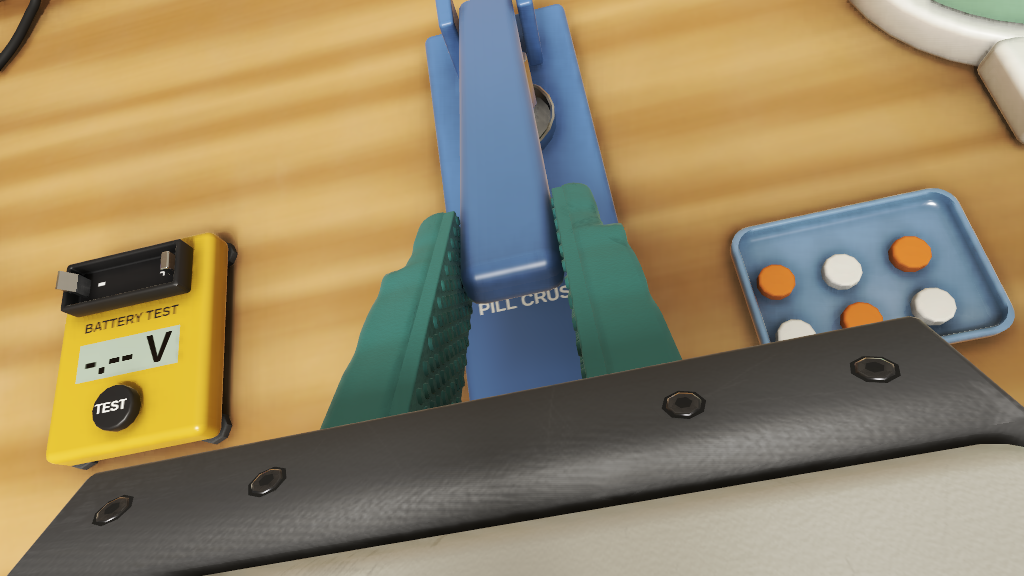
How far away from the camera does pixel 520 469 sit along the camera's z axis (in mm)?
65

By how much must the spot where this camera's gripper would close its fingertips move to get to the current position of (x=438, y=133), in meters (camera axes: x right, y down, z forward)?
(-0.040, -0.068, 0.145)

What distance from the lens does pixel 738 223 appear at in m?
0.294

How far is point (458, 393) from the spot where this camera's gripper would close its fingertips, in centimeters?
6.5

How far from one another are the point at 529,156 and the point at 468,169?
20mm

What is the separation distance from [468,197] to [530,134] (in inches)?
1.42

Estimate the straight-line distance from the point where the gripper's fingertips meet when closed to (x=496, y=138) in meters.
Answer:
0.039

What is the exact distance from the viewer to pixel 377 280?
1.043ft

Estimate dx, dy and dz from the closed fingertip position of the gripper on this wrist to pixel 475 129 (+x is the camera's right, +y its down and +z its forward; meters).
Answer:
(-0.013, -0.039, 0.025)

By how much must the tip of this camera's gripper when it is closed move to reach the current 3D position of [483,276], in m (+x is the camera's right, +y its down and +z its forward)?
(-0.007, 0.013, -0.028)

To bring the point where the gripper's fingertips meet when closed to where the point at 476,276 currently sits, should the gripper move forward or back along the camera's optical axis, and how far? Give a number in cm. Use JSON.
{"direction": "back", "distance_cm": 2.7}

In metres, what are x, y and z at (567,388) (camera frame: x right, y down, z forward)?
(0.007, 0.013, 0.075)

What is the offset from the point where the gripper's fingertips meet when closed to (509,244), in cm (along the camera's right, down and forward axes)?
(-0.1, 0.5, -2.4)

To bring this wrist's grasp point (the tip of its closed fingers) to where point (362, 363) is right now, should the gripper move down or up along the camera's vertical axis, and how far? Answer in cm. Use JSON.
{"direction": "down", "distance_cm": 3.1}

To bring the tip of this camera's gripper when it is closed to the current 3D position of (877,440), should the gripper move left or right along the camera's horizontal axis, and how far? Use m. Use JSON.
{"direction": "right", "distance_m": 0.035}

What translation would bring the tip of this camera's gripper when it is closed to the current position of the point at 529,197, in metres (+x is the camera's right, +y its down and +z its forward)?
(0.005, -0.010, -0.011)

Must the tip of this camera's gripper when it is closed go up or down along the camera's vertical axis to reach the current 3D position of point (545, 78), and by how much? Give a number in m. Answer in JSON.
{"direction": "up", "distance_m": 0.098}

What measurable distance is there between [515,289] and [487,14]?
0.184 m

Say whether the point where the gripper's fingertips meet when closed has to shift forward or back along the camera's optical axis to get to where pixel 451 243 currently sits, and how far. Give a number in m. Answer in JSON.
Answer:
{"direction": "back", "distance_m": 0.021}

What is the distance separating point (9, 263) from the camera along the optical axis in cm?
36.8
